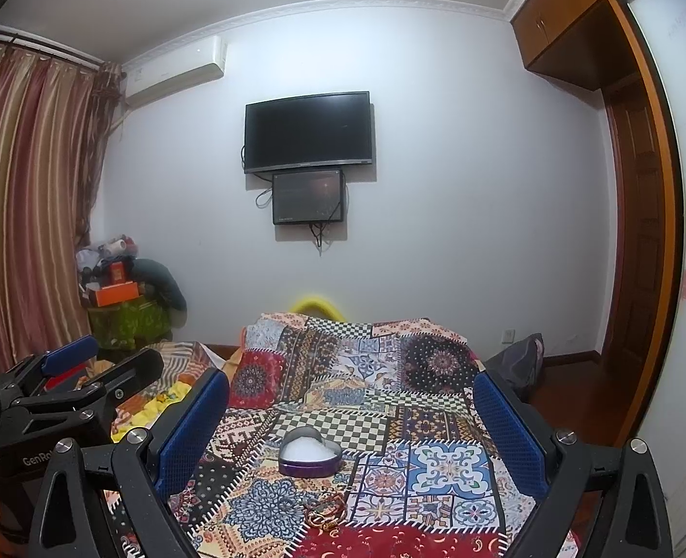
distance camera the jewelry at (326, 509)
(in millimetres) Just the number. 305
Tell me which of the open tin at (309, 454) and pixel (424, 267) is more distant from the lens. pixel (424, 267)
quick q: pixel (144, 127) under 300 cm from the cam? yes
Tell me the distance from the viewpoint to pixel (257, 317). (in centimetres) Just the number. 181.2
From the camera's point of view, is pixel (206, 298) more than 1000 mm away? yes
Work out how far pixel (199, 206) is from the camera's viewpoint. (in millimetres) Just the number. 1718
